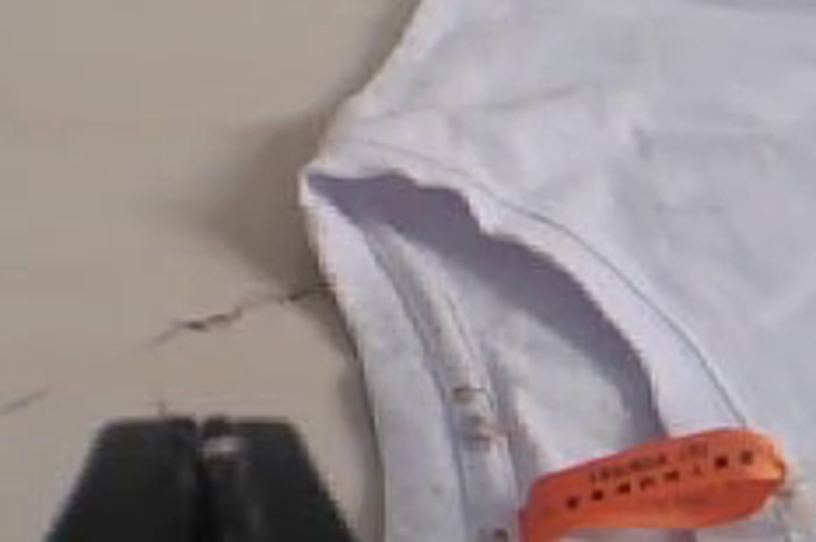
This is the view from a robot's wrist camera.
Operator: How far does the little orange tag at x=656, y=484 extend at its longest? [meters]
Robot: around 0.050 meters
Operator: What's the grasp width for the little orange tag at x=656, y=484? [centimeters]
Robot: around 1.5 centimeters
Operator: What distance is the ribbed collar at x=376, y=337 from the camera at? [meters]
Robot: around 0.382 meters
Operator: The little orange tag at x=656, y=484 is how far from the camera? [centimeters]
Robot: around 32.6 centimeters
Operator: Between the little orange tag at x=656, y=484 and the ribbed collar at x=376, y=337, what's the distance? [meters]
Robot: around 0.075 meters
